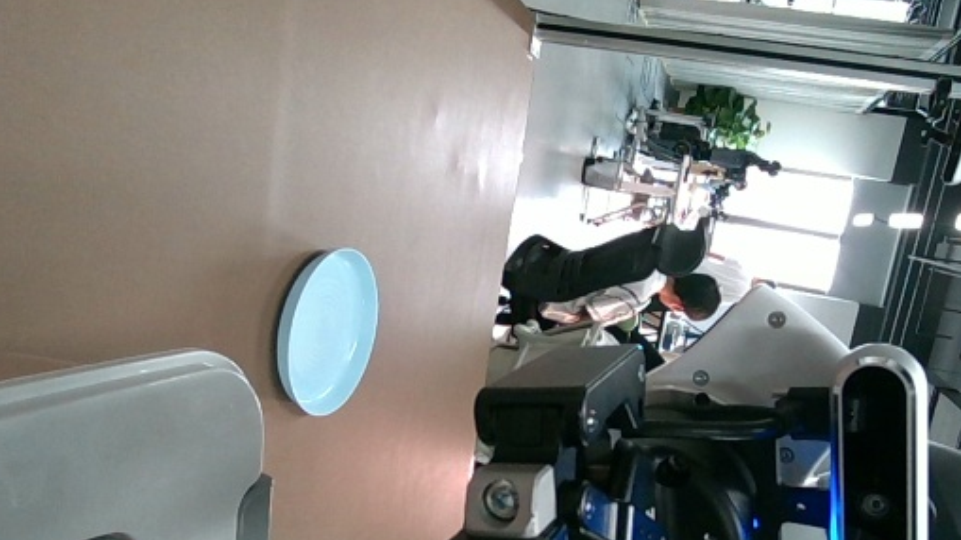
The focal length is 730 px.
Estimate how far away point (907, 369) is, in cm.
18.5
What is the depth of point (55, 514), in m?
0.306
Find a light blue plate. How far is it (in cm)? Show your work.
Pixel: (331, 310)
Opposite edges: (327, 253), (327, 414)
Size in the image = 414 − 253 = 161 px
Real size ≈ 17.8 cm
Distance = focal length × real size ÷ size in the image = 730 × 17.8 ÷ 161 = 80.7 cm
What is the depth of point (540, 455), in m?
0.194
